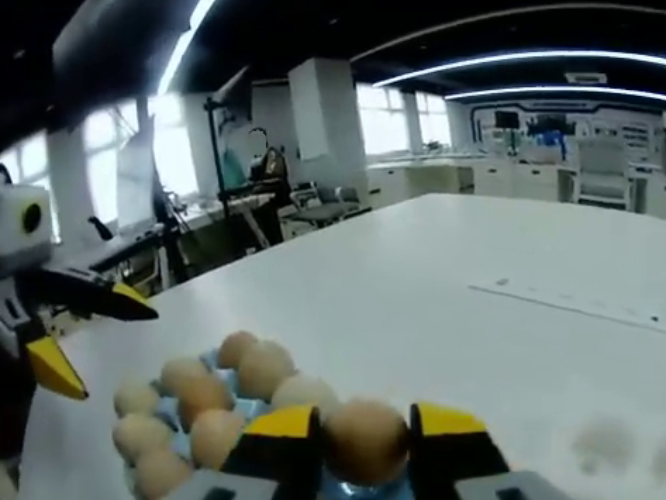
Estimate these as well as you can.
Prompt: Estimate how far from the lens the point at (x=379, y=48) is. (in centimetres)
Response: 366.3 centimetres

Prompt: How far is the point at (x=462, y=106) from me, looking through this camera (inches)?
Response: 221.7 inches

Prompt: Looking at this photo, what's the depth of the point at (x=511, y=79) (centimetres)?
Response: 469.3 centimetres

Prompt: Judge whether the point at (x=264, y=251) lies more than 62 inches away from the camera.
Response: No

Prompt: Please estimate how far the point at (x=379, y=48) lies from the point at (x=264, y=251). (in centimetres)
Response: 435.5 centimetres

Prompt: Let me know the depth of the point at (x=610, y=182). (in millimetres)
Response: 1400 millimetres

